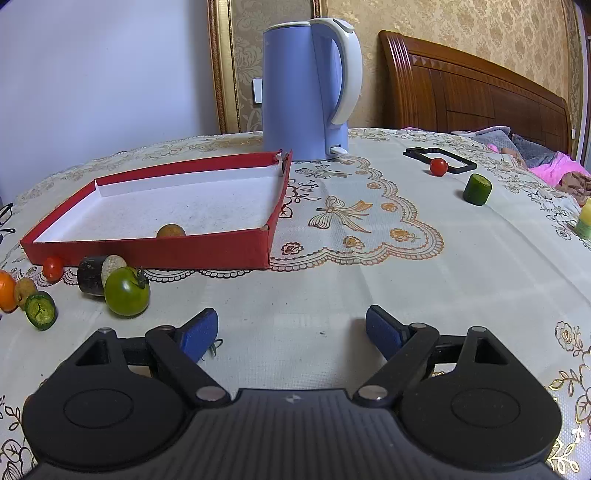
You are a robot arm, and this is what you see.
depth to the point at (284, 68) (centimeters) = 35
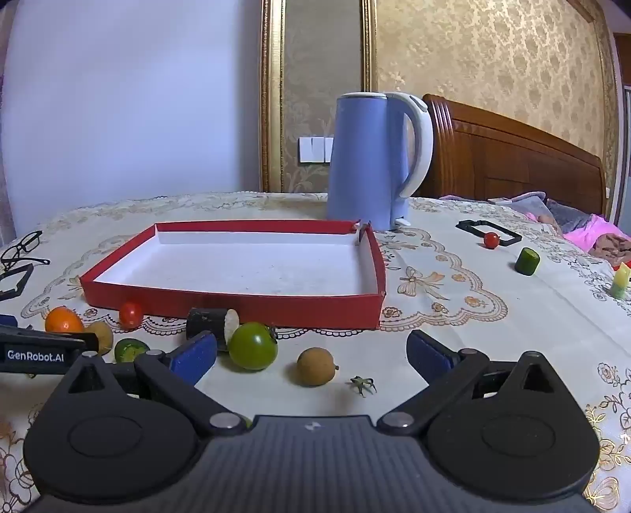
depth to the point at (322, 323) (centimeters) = 24
